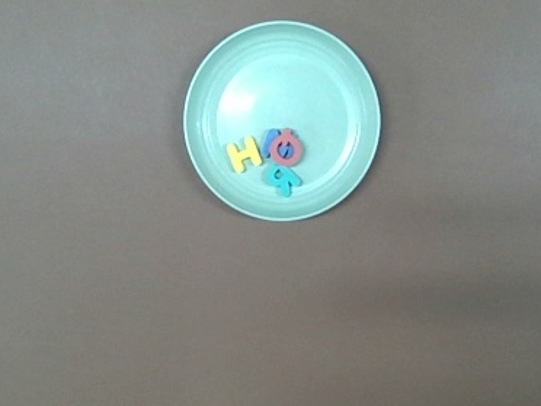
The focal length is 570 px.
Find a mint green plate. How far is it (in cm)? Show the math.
Location: (278, 74)
Opposite edges: (282, 22), (282, 220)
Apparent size = 220 - 22 = 198 px
True size ≈ 20.0 cm
Depth = focal length · true size / apparent size = 570 · 20.0 / 198 = 57.6 cm
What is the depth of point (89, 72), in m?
0.590
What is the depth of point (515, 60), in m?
0.586
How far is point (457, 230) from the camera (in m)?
0.617
